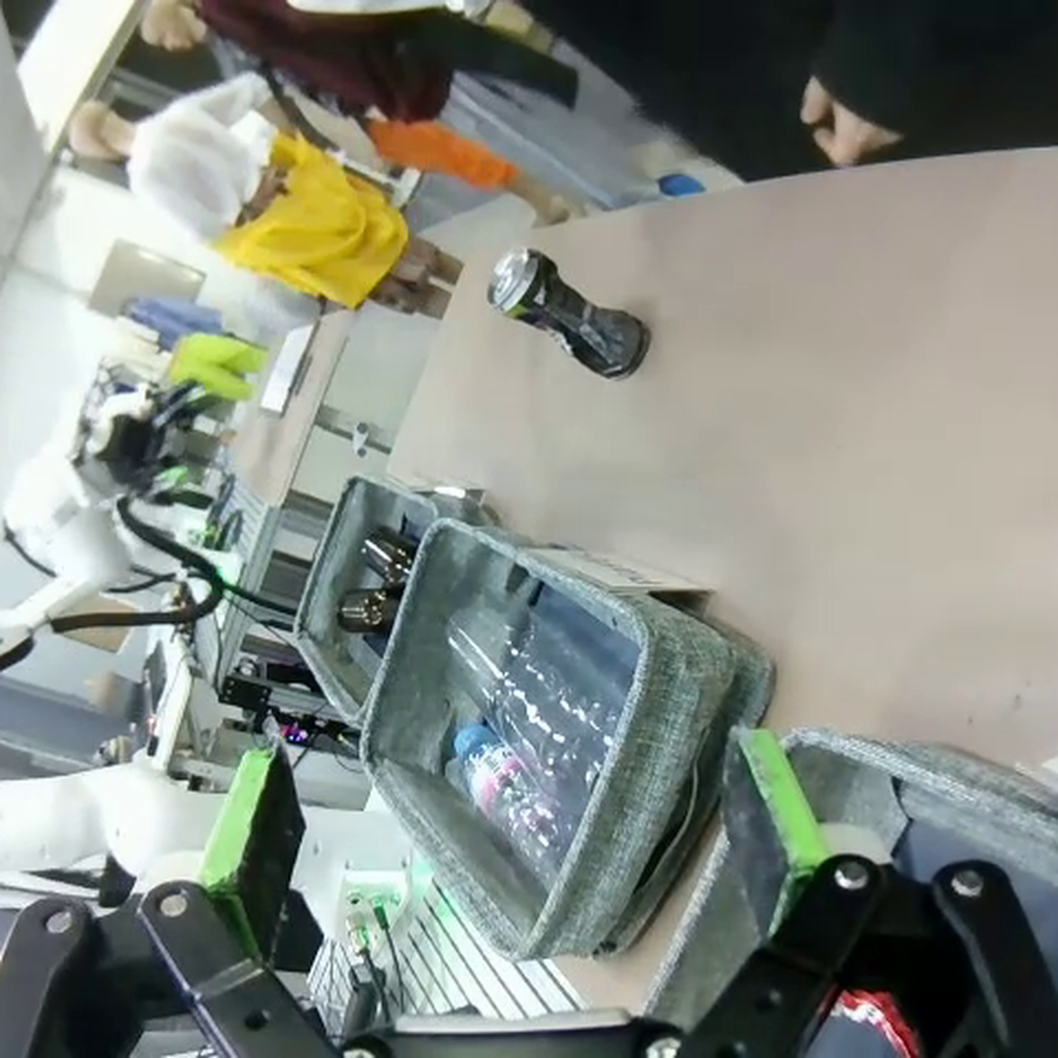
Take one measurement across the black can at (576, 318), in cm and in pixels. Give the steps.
True size ≈ 14.2 cm
Endpoints: (496, 265), (641, 362)
Apparent size = √((641 − 496)² + (362 − 265)²) = 174 px
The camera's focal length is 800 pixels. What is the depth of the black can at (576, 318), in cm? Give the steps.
Distance from the camera = focal length × true size / apparent size = 800 × 14.2 / 174 = 65.3 cm
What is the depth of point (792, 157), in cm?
58.6
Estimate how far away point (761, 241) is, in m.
0.55
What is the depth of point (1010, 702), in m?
0.31
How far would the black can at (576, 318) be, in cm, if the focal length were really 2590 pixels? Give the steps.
Distance from the camera = focal length × true size / apparent size = 2590 × 14.2 / 174 = 211.4 cm
